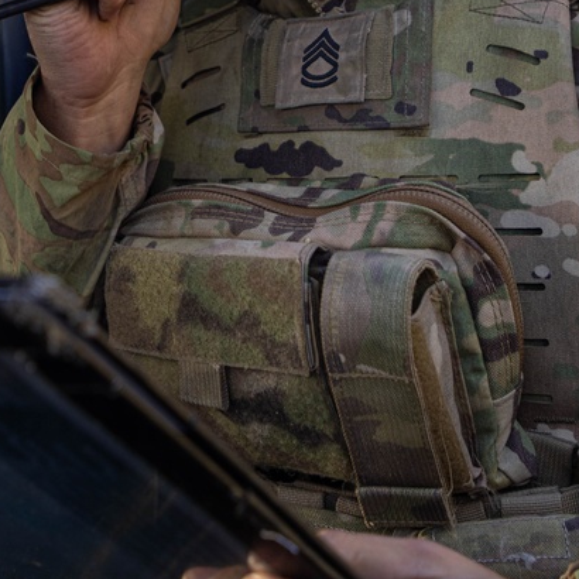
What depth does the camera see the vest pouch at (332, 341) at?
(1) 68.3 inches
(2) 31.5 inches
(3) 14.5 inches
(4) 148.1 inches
2
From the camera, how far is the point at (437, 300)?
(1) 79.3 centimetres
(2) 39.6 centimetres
1
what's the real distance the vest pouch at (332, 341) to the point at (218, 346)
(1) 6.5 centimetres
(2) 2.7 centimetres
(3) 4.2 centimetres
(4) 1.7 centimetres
1
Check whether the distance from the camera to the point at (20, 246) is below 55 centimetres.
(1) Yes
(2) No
2
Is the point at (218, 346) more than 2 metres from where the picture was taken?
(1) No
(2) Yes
1
